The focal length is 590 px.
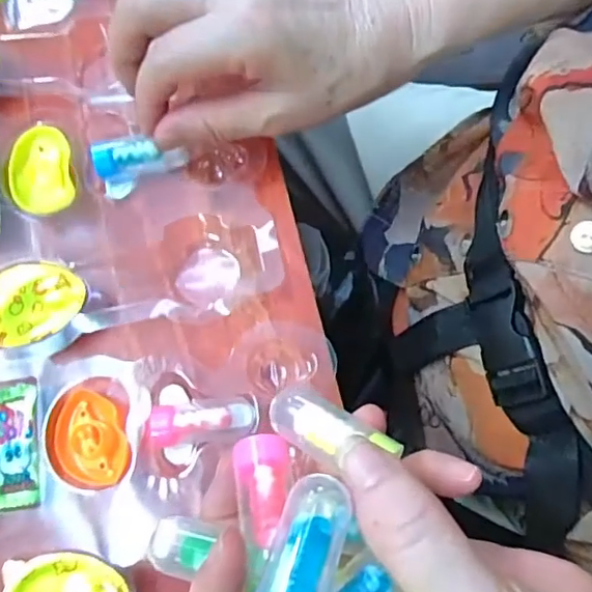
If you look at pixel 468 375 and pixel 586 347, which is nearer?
pixel 586 347

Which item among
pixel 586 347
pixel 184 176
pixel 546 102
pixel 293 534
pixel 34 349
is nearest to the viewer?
pixel 293 534

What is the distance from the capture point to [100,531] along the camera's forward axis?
0.25 metres

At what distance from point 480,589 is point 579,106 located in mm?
193

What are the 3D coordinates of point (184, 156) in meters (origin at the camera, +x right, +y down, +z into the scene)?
(-0.058, -0.072, 0.302)

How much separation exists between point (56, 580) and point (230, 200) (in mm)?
190

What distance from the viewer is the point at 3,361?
0.27 metres

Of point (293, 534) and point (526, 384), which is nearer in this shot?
point (293, 534)

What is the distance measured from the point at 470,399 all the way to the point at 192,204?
0.18 metres

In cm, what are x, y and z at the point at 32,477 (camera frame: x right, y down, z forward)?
(-11.8, 8.1, 26.0)

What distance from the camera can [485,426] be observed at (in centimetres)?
31.1

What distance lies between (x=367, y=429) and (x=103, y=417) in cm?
13.9

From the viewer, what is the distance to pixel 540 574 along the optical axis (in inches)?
7.37

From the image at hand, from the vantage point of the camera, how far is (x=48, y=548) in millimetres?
249

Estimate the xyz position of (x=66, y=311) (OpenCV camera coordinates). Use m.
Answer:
(-0.107, 0.007, 0.273)

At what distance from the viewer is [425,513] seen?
156 mm

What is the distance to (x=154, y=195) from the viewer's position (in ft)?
1.00

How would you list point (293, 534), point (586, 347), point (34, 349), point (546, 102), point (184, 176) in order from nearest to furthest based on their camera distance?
point (293, 534)
point (586, 347)
point (546, 102)
point (34, 349)
point (184, 176)

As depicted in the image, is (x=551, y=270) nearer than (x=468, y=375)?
Yes

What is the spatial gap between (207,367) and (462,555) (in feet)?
0.53

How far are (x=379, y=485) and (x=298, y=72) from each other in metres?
0.18

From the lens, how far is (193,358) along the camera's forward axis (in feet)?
0.94

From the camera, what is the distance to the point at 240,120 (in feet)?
0.90
